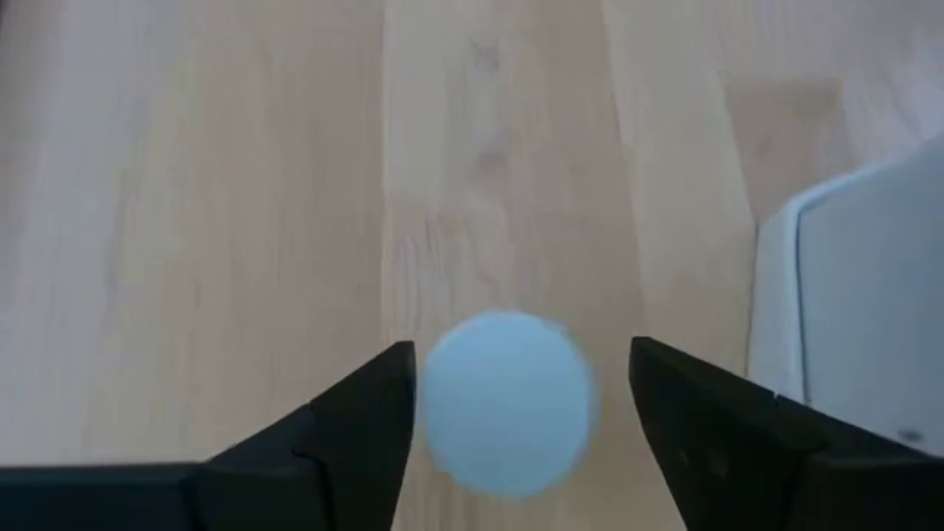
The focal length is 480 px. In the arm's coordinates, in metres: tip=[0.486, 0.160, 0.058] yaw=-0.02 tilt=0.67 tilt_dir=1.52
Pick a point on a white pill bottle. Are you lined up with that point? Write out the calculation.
White pill bottle: at (508, 398)
Spot straight below the gripper: (520, 353)
Offset right in the picture ≈ -0.005 m
Offset up in the picture ≈ -0.011 m
Picture right, in the arm's axes = (cos(yaw), sin(yaw)) = (cos(-0.02), sin(-0.02)) = (1.000, -0.020)
Picture up, in the arm's axes = (-sin(yaw), cos(yaw)) = (0.020, 1.000)
Move = offset right · picture right + offset up · picture up = -0.005 · (1.000, -0.020) + (-0.011) · (0.020, 1.000) = (-0.005, -0.011) m
Goal = tip + move = (0.486, 0.160) + (-0.005, -0.011) = (0.481, 0.149) m
Length of the move = √((-0.005)² + (-0.011)²) = 0.012 m
Lined up (within 0.02 m)? 0.012 < 0.02, so yes
